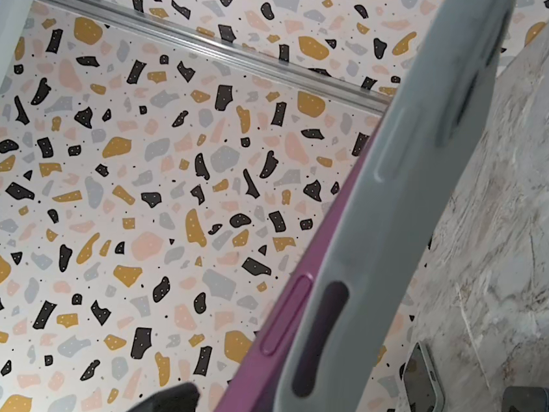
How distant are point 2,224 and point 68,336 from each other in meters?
0.259

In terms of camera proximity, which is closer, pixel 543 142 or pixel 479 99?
pixel 479 99

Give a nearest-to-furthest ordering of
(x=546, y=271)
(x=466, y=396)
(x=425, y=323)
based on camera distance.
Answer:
(x=546, y=271)
(x=466, y=396)
(x=425, y=323)

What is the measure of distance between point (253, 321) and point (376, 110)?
490mm

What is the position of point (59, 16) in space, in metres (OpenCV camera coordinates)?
(-0.468, -0.383, 1.022)

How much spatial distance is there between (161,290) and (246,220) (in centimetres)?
21.2

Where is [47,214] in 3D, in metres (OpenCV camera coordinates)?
(-0.458, 0.020, 0.914)

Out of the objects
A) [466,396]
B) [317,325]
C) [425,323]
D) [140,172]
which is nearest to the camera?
[317,325]

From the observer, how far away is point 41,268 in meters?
0.882

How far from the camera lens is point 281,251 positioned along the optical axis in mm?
887

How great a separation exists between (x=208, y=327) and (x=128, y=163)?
1.190ft

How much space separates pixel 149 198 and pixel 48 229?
207mm

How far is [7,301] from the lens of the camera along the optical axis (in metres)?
0.862

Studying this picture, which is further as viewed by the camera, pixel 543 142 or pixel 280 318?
pixel 543 142

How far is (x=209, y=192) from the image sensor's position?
0.924 meters

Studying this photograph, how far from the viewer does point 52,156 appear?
0.947 metres

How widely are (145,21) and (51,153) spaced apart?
1.081 ft

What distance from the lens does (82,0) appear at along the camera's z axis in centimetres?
99.8

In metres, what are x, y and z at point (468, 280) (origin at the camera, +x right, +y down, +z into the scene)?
(0.277, 0.101, 0.605)

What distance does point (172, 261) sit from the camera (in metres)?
0.883

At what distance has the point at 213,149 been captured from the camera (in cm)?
94.7

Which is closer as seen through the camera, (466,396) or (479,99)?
(479,99)

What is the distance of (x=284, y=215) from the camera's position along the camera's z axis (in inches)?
35.76
